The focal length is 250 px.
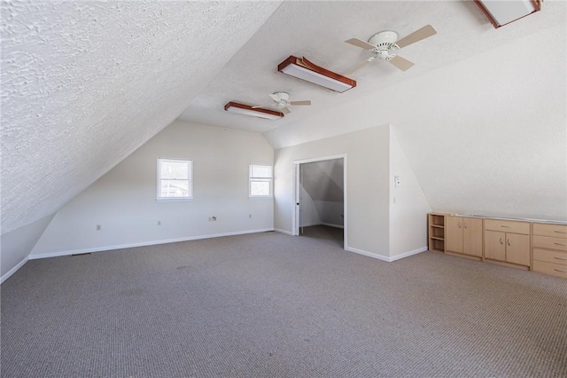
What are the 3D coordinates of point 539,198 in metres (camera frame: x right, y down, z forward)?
(3.98, 0.15, 3.96)

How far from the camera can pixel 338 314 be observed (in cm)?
266

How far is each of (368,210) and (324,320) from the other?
2.70 metres

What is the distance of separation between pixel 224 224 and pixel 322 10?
547 centimetres

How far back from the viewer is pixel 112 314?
8.67 feet

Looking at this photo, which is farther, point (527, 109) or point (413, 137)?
point (413, 137)

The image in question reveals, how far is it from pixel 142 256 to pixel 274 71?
13.2 ft

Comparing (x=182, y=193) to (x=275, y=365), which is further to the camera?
(x=182, y=193)

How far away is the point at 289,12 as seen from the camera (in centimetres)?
228

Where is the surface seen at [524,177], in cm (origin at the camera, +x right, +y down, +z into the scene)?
(362, -17, 382)

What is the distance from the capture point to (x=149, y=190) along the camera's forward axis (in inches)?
225

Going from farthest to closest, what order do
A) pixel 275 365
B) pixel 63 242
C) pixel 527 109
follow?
pixel 63 242 > pixel 527 109 > pixel 275 365

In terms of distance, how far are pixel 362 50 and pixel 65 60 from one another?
299cm

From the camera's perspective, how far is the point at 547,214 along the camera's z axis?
409 centimetres

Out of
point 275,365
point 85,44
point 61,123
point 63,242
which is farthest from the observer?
point 63,242

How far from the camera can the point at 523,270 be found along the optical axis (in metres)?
4.09

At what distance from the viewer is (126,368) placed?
187cm

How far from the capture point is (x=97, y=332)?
2.33 meters

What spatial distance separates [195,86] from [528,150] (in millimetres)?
4362

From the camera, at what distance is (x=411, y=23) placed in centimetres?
243

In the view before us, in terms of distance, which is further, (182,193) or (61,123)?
(182,193)

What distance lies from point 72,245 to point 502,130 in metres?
7.52

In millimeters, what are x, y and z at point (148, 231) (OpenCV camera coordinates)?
(-3029, 943, 5699)
